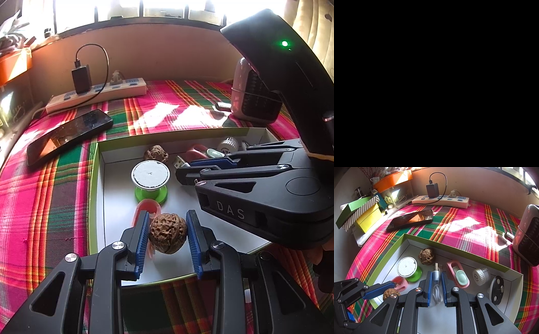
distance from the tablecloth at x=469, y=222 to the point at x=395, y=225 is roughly 224mm
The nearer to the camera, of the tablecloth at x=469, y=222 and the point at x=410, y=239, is the point at x=410, y=239.
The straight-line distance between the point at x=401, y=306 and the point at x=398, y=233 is 201mm.
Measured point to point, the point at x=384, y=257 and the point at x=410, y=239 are 64mm apart.
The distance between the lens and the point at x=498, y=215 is 226mm.
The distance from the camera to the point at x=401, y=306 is 60mm.
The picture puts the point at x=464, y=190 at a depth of 315mm.
